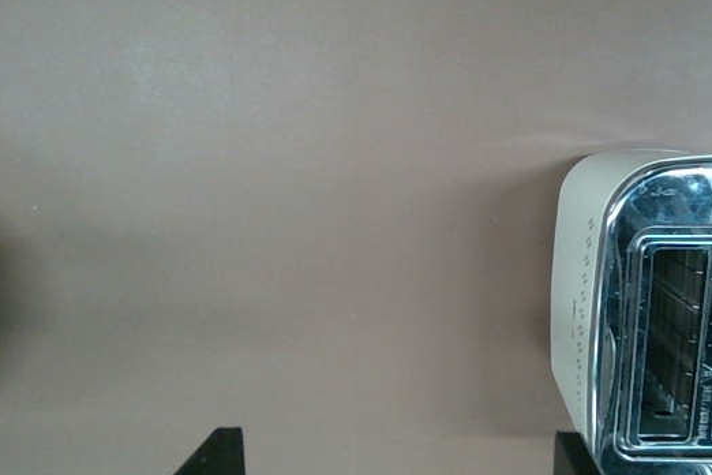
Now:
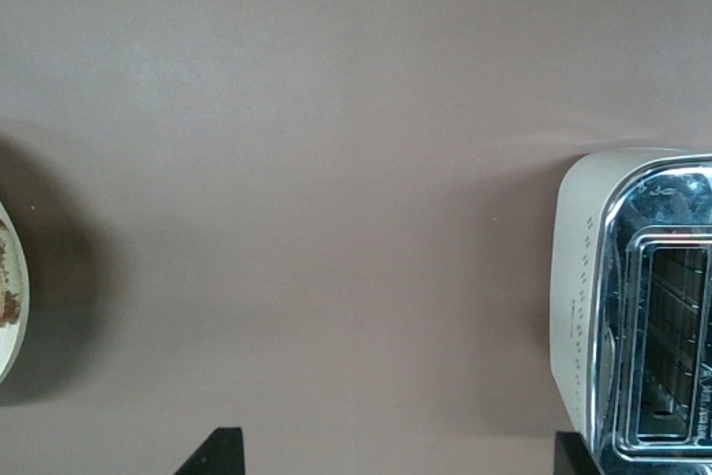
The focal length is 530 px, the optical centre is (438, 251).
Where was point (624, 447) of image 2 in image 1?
[624, 446]
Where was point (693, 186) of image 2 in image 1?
[694, 187]
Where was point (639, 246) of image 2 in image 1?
[640, 246]
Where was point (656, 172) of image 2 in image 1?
[657, 173]
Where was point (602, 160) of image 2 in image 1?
[603, 161]
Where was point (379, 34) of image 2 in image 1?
[381, 36]
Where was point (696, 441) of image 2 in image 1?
[696, 441]
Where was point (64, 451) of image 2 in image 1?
[66, 450]
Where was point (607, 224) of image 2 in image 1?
[608, 225]
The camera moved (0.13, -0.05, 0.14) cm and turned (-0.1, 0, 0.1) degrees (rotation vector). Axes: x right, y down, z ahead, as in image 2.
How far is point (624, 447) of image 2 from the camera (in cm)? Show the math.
Same point in image 1: (624, 446)
Lens distortion: small
Corrected for the turn = (624, 446) rotated by (0.1, 0, -0.1) degrees = (624, 445)
Shift in y = 445 − 447 = -2 px, too small to triangulate
Estimated depth ≈ 36.8 cm
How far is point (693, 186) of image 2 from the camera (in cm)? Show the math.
Same point in image 1: (694, 187)
Lens distortion: small
Corrected for the turn = (694, 187) rotated by (0.1, 0, -0.1) degrees = (694, 186)
Shift in x = 694 − 693 = 1 px, too small to triangulate
Estimated depth ≈ 32.6 cm
